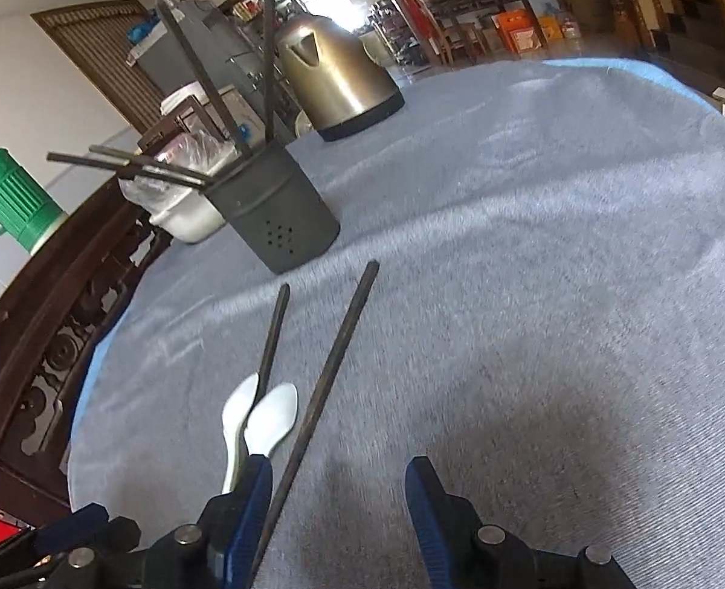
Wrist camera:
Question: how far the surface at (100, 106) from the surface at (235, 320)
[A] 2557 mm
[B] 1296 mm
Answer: A

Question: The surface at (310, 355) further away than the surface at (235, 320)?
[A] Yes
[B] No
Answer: B

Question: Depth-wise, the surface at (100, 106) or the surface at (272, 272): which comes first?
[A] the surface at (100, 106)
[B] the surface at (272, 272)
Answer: B

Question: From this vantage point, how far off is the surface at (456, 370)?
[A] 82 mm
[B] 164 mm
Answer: B

